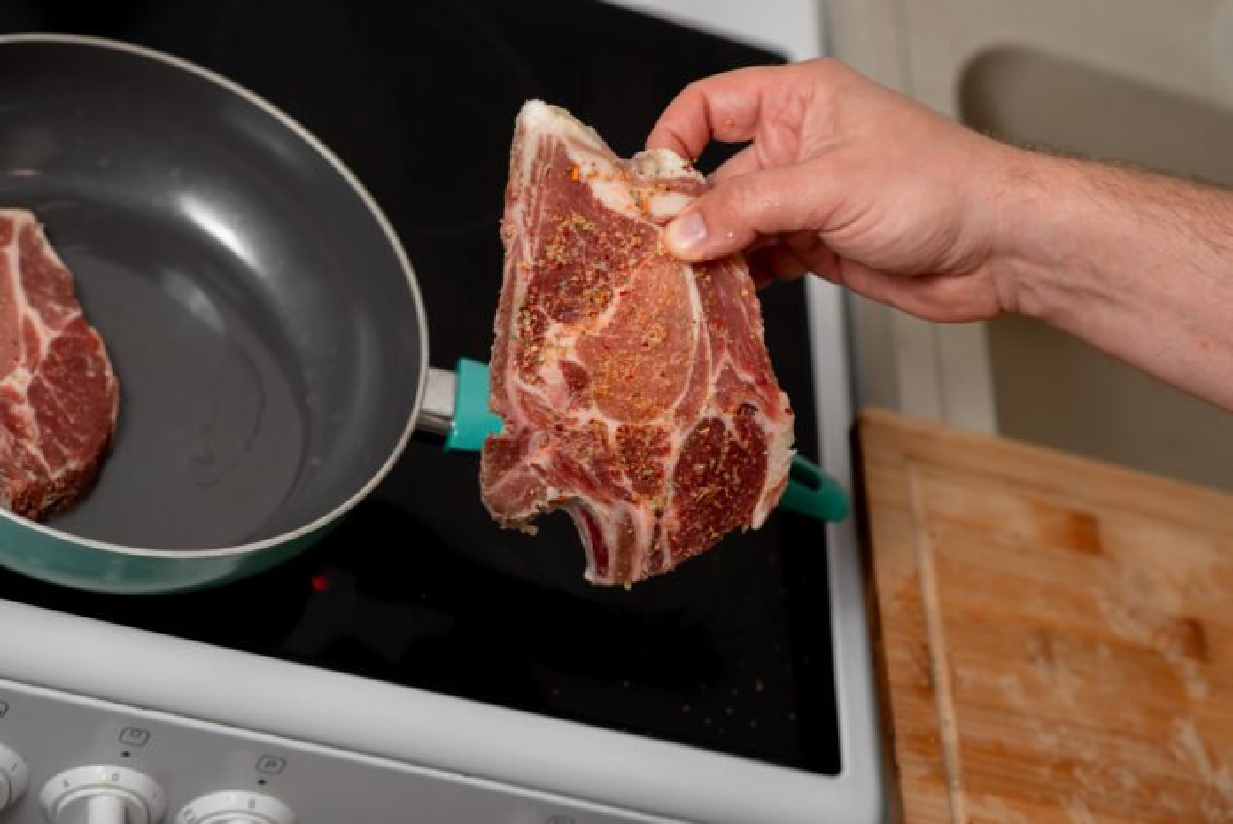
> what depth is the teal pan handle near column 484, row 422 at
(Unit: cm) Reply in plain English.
The teal pan handle near column 484, row 422 is at a depth of 83.2 cm.
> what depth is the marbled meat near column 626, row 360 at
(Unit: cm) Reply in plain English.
The marbled meat near column 626, row 360 is at a depth of 78.8 cm.
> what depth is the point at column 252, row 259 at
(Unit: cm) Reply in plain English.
The point at column 252, row 259 is at a depth of 91.0 cm.
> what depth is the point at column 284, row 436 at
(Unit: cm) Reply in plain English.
The point at column 284, row 436 is at a depth of 86.4 cm.
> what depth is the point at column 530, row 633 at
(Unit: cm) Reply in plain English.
The point at column 530, row 633 is at a depth of 85.5 cm.
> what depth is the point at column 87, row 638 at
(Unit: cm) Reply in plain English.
The point at column 87, row 638 is at a depth of 76.7 cm.
